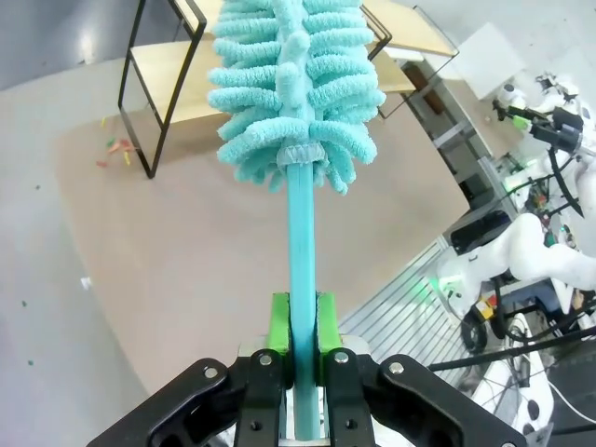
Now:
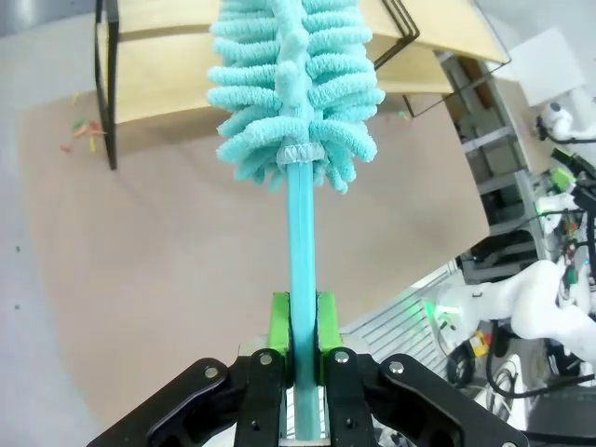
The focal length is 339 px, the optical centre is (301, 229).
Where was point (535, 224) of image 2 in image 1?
[507, 202]
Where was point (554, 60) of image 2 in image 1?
[493, 52]
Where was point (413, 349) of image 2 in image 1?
[429, 322]
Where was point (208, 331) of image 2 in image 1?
[260, 311]
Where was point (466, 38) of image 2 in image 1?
[422, 38]
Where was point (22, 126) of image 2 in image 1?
[55, 146]
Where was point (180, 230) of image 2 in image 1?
[219, 224]
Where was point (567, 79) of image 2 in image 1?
[509, 66]
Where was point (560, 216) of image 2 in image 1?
[528, 189]
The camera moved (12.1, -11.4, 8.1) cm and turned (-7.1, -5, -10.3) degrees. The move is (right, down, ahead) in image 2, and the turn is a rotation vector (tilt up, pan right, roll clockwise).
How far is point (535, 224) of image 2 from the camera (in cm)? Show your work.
Same point in image 1: (507, 202)
Lens distortion: too large to triangulate
Depth ≈ 162.1 cm
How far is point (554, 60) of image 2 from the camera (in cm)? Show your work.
Same point in image 1: (493, 52)
Lens distortion: too large to triangulate
Depth ≈ 148.7 cm
